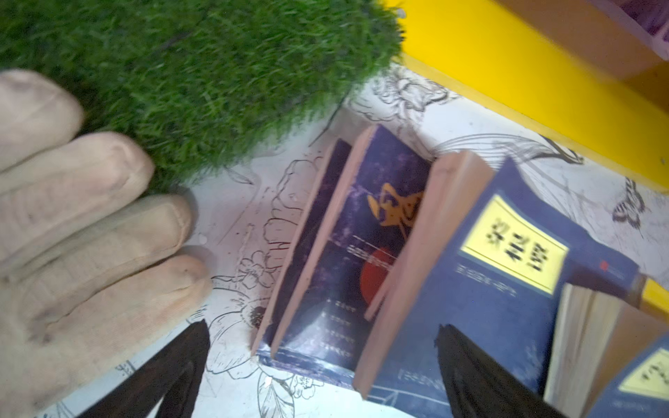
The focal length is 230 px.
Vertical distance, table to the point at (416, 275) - 7.0 cm.
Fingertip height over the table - 7.7 cm.
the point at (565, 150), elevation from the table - 0.0 cm.
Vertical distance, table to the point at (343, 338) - 2.8 cm.
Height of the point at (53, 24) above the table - 2.7 cm.
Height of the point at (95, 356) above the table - 1.6 cm.
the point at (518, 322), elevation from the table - 6.4 cm.
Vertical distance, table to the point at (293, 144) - 0.0 cm.
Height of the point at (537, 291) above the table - 6.8 cm.
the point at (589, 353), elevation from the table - 8.0 cm.
